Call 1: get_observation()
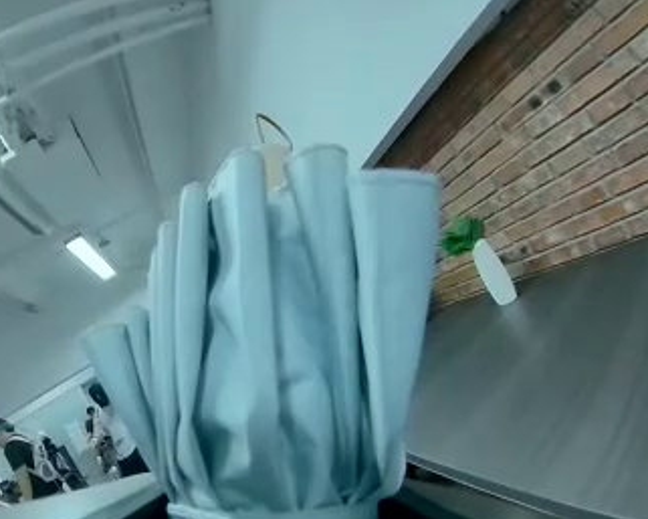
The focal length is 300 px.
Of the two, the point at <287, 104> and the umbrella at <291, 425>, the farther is the point at <287, 104>.
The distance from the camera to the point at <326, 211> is 8.4 centimeters.
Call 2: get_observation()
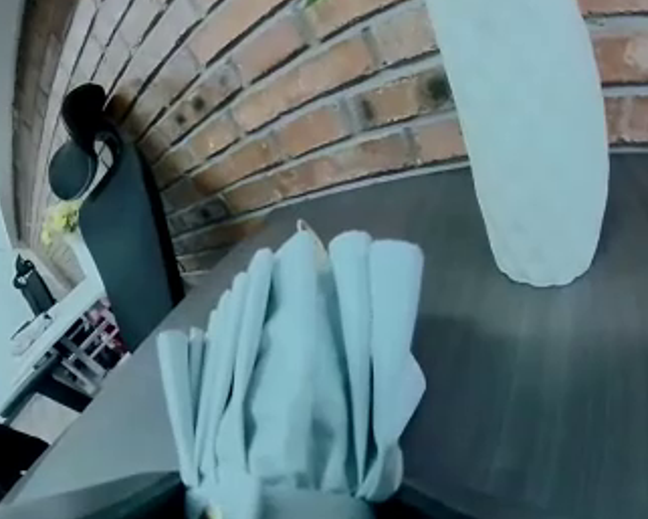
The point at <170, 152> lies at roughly 58.8 centimeters from the camera.
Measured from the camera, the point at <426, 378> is 15.7 centimeters away.
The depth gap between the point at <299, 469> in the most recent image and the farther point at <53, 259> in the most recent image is 230.7 centimeters.
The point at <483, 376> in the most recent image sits 14.4 centimeters from the camera.
